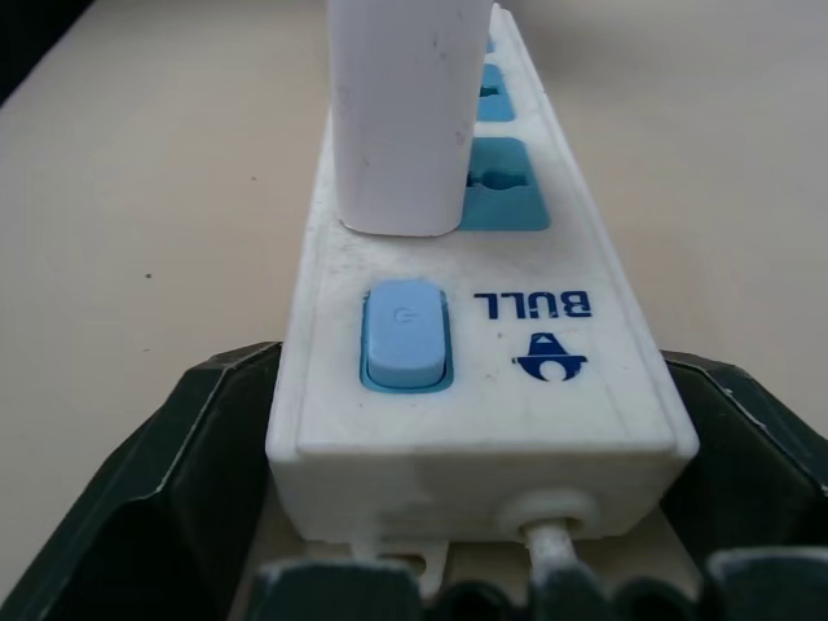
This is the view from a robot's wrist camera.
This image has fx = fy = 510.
the blue switch aperture needed (millimetres)	13
